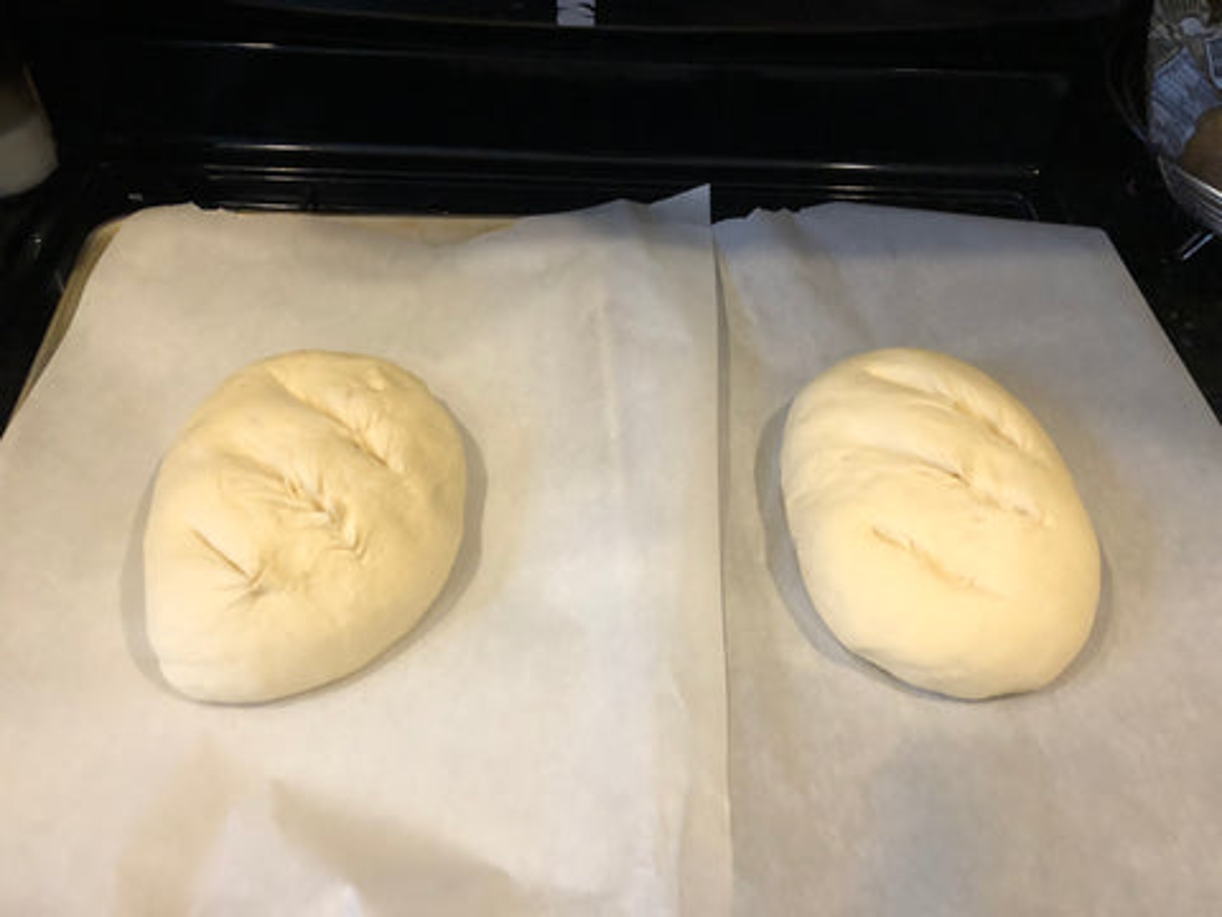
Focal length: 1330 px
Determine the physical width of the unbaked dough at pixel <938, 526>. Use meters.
About 0.15 m.
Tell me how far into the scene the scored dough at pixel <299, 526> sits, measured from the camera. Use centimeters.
Close to 65 cm.
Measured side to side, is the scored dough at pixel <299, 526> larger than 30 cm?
no
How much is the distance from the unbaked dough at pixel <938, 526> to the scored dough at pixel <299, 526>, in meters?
My estimate is 0.32 m.
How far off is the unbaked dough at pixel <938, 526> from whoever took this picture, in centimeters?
About 66 cm.
